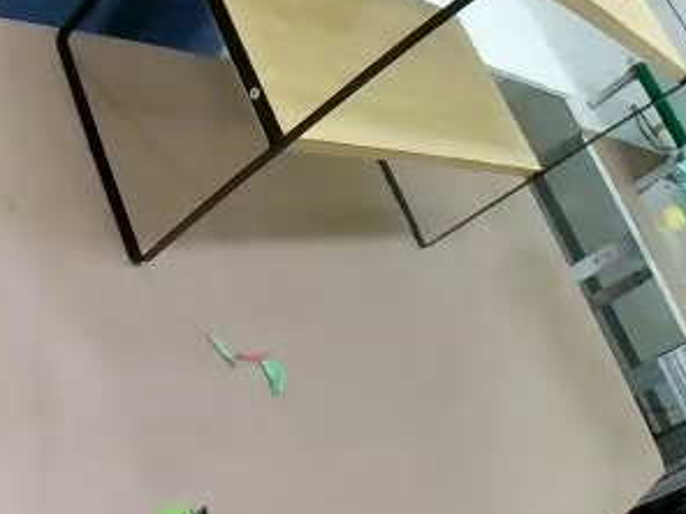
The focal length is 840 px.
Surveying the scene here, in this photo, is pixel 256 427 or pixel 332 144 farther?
pixel 256 427

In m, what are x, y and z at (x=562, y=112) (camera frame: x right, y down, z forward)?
(0.563, -0.378, 2.102)

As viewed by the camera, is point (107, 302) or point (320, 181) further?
point (320, 181)

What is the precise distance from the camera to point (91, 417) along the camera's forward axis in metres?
0.496

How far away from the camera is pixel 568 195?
7.007 ft

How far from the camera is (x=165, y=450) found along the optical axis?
526 millimetres

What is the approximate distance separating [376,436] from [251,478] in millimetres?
153

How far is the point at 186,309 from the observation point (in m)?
0.604

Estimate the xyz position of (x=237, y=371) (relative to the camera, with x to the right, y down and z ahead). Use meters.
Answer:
(-0.078, 0.084, 0.611)

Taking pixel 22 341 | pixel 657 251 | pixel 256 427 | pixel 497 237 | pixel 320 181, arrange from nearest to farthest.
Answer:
pixel 22 341
pixel 256 427
pixel 320 181
pixel 497 237
pixel 657 251

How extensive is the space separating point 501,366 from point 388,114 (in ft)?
1.290

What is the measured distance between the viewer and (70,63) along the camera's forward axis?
2.061 feet

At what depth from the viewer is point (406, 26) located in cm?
74.3

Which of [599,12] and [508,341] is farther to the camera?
[508,341]

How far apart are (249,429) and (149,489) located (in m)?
0.107

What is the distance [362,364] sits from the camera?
0.728 meters

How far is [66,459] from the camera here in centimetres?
46.8

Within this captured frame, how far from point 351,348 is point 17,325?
0.317 metres

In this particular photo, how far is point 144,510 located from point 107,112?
12.37 inches

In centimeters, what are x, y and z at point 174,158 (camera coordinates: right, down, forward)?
(-13.8, -8.0, 67.5)

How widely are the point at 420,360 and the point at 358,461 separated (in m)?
0.166

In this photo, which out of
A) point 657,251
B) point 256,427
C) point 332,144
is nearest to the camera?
point 332,144

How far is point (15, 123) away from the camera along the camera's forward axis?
22.08 inches
